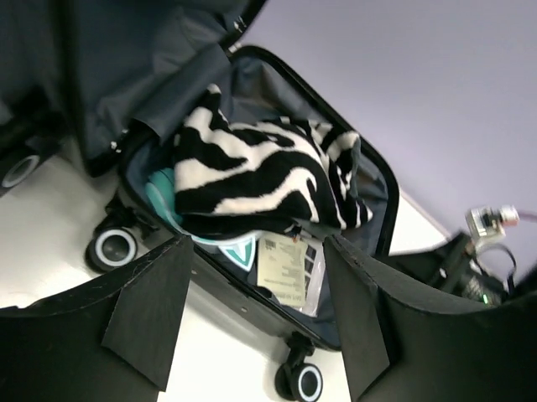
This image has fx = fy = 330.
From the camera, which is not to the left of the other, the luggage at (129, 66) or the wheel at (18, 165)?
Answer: The luggage
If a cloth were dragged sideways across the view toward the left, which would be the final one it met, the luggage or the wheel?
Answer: The wheel
